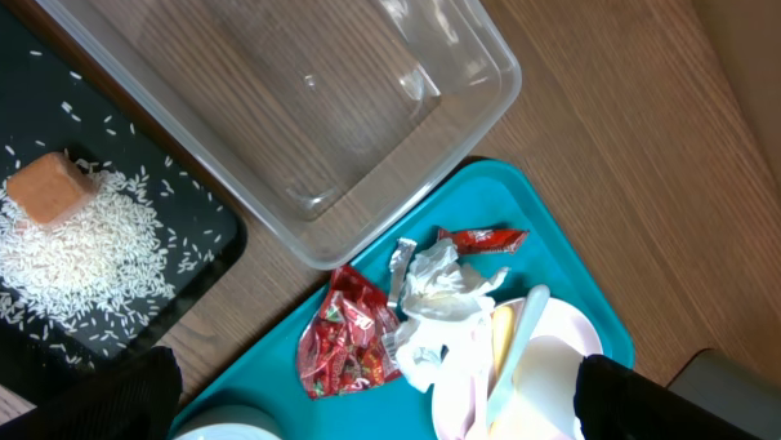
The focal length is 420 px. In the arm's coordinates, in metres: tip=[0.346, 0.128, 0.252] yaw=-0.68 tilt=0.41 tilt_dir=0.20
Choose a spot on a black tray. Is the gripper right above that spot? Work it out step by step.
Black tray: at (21, 83)
Where the gripper would land: (302, 237)
Error right in the picture ≈ -0.178 m
Error up in the picture ≈ 0.096 m
Picture right, in the arm's axes = (cos(yaw), sin(yaw)) = (cos(-0.68), sin(-0.68)) = (0.778, -0.629)
Picture up, in the arm's axes = (-sin(yaw), cos(yaw)) = (0.629, 0.778)
Move = error right × picture right + error up × picture up = -0.178 × (0.778, -0.629) + 0.096 × (0.629, 0.778) = (-0.078, 0.187) m
Target = tip + move = (0.346, 0.128) + (-0.078, 0.187) = (0.268, 0.315) m
Distance to move = √((-0.078)² + 0.187²) = 0.203 m
Lined up (within 0.02 m)? 0.203 ≥ 0.02, so no
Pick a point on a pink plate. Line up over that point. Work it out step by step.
Pink plate: at (527, 434)
Where the gripper would land: (302, 237)
Error right in the picture ≈ 0.230 m
Error up in the picture ≈ -0.224 m
Picture right, in the arm's axes = (cos(yaw), sin(yaw)) = (cos(-0.68), sin(-0.68)) = (0.778, -0.629)
Picture up, in the arm's axes = (-sin(yaw), cos(yaw)) = (0.629, 0.778)
Move = error right × picture right + error up × picture up = 0.230 × (0.778, -0.629) + (-0.224) × (0.629, 0.778) = (0.038, -0.319) m
Target = tip + move = (0.346, 0.128) + (0.038, -0.319) = (0.384, -0.191) m
Distance to move = √(0.038² + (-0.319)²) = 0.321 m
Lined up before the move (within 0.02 m)? 0.321 ≥ 0.02, so no
